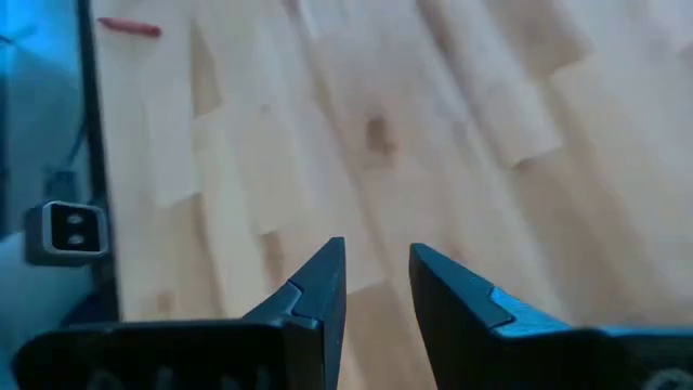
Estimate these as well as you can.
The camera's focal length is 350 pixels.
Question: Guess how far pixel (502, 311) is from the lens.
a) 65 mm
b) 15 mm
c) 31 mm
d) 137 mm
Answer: a

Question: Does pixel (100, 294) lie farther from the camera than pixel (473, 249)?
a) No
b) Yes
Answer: b

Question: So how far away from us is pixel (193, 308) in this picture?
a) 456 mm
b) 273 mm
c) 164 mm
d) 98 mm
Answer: b

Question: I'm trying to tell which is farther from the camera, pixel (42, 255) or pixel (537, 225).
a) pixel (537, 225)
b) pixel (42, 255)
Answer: b

